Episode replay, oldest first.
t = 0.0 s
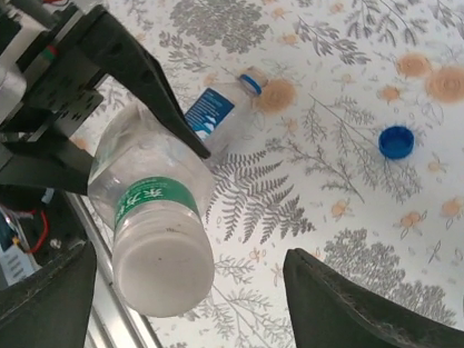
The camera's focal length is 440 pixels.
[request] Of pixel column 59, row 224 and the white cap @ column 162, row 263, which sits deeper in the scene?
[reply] Pixel column 59, row 224
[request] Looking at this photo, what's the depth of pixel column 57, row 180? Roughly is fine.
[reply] 10 in
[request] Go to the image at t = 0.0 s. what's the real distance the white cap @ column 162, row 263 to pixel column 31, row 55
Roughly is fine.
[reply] 5 in
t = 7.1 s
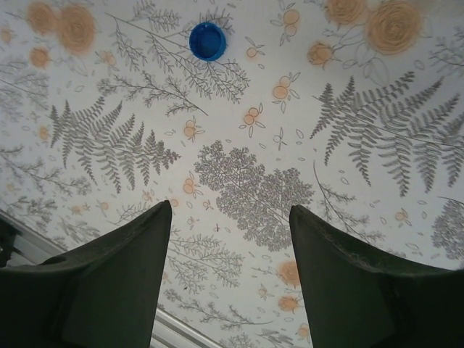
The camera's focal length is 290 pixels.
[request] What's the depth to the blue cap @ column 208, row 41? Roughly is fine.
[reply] 10 in
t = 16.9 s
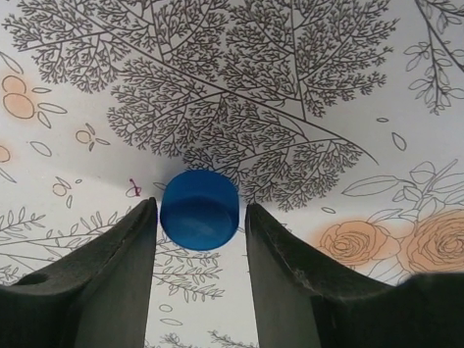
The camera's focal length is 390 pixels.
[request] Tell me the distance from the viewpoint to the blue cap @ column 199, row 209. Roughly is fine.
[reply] 5 in
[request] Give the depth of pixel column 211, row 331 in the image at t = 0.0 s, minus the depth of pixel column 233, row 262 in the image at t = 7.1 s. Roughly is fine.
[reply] 4 in
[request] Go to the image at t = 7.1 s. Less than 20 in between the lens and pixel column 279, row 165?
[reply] Yes
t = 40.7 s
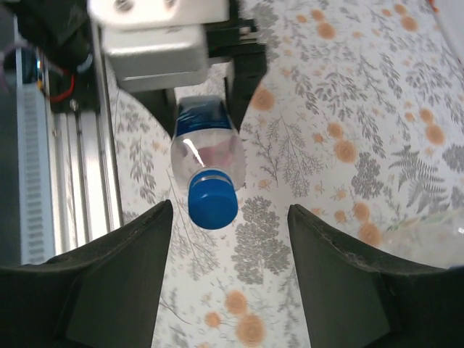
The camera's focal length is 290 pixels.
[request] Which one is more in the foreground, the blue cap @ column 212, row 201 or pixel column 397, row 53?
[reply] The blue cap @ column 212, row 201
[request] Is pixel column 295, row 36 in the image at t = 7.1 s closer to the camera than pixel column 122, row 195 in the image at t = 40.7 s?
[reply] Yes
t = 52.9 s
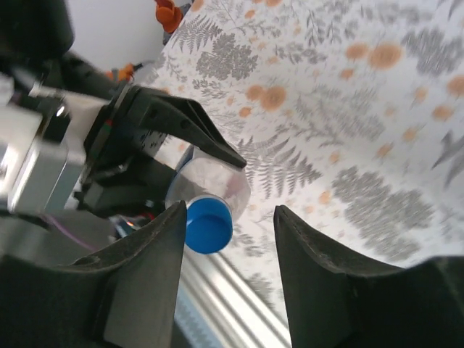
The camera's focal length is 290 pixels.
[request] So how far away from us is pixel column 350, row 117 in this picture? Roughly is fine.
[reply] 16 in
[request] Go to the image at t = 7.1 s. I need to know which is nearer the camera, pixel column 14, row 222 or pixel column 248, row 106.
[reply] Pixel column 248, row 106
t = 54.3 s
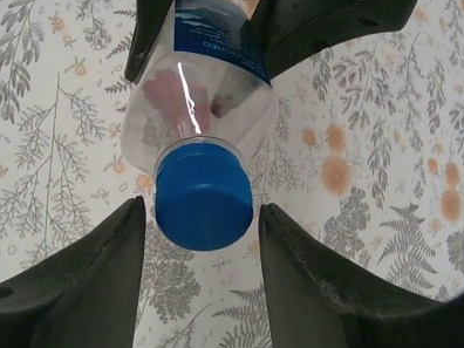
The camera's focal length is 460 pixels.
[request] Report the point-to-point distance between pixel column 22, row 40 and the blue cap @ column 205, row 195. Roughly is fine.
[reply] 12 in
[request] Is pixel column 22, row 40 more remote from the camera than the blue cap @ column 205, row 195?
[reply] Yes
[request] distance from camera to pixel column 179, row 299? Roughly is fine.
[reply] 16 in
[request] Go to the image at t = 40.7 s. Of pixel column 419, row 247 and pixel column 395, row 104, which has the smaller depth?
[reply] Pixel column 419, row 247
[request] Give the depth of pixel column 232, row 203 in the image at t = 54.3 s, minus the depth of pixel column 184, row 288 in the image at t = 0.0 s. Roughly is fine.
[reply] -1 in
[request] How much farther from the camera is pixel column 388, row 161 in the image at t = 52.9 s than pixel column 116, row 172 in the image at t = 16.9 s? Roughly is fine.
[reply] 9 in
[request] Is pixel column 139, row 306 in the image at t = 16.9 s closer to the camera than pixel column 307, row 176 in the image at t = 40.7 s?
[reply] Yes
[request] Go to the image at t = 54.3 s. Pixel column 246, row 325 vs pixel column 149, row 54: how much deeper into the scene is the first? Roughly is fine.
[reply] 9 in
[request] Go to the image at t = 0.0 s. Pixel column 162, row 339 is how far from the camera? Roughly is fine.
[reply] 17 in
